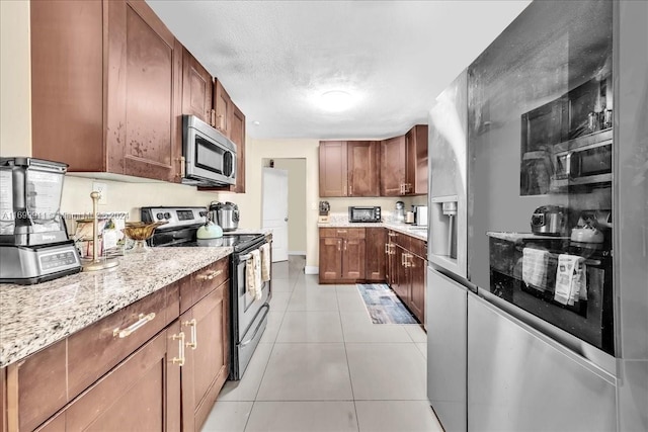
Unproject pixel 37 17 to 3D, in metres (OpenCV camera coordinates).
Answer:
(-1.18, -0.82, 1.16)

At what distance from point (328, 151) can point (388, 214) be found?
1492mm

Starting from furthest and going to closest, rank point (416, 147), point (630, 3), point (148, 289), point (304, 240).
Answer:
point (304, 240) → point (416, 147) → point (148, 289) → point (630, 3)

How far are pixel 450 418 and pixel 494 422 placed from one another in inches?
16.2

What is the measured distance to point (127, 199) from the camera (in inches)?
69.9

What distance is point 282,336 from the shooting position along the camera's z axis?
2467 millimetres

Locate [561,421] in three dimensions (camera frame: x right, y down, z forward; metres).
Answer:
(0.59, 0.51, 0.70)

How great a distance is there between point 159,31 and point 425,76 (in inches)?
81.5

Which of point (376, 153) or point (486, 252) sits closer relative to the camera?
point (486, 252)

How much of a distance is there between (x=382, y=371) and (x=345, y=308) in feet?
4.11

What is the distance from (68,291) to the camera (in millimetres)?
795

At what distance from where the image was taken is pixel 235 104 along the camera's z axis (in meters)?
3.14

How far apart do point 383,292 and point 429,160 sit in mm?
2631

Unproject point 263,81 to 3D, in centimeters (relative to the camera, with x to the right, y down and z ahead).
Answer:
(-56, -125, 261)

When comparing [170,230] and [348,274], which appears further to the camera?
[348,274]

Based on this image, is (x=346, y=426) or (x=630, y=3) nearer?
(x=630, y=3)

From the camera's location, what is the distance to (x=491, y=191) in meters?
0.97

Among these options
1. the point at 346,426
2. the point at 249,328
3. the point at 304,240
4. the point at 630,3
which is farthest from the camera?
the point at 304,240

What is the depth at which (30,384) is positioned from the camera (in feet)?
1.78

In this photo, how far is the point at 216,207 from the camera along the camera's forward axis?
2.89m

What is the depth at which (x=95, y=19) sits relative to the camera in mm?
1147

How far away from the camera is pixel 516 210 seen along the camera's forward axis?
0.85 meters

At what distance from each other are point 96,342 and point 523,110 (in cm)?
133
